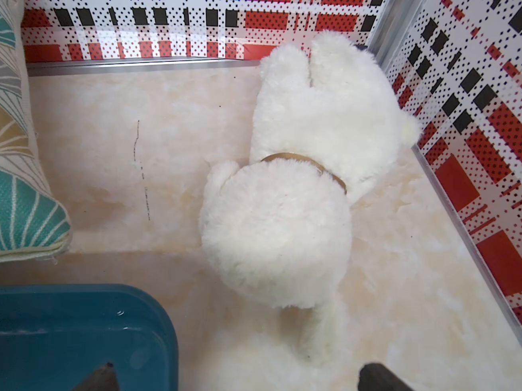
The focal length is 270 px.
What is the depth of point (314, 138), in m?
0.22
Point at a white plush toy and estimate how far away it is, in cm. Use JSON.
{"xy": [332, 126], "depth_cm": 22.1}
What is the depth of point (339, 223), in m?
0.19
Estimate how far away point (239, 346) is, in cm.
24.0
